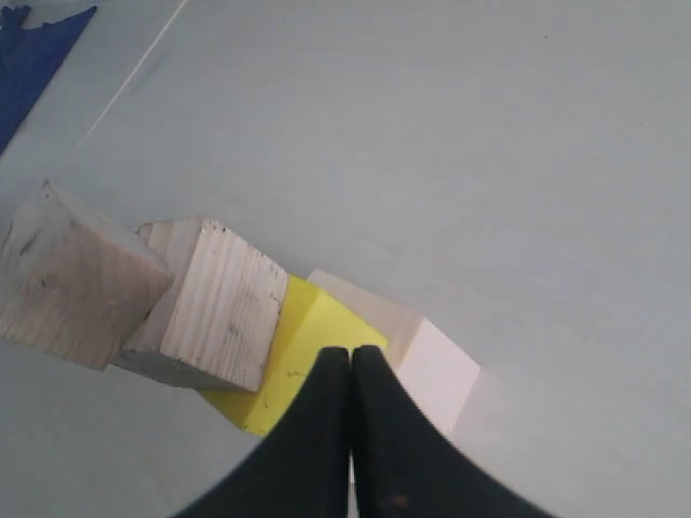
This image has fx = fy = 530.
Measured from the camera, the spot at (x=150, y=299) is 17.7 cm away.
The distance from the camera to the spot at (x=385, y=487) is 6.7 cm.
The camera sees the spot at (x=652, y=219) at a depth of 29.4 cm.
The camera is separated from the spot at (x=177, y=356) by 17.6 cm.
